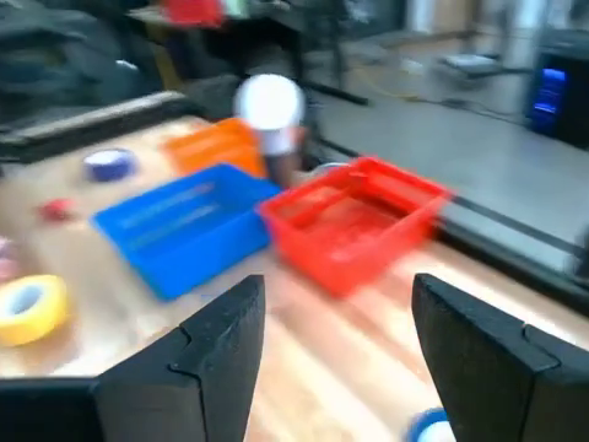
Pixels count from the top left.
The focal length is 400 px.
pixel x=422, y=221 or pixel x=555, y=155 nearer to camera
Pixel x=422, y=221
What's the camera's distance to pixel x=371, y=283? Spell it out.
Fourteen inches
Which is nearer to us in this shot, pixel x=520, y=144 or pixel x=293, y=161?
Pixel x=293, y=161
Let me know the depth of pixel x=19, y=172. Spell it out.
Twenty-four inches
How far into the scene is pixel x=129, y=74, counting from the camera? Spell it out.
One hundred twenty-one inches
